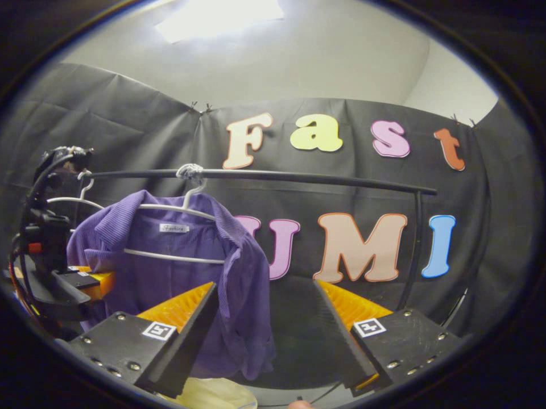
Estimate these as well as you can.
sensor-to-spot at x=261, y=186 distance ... 0.773 m
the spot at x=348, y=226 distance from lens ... 0.600 m
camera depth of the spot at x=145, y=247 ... 0.209 m
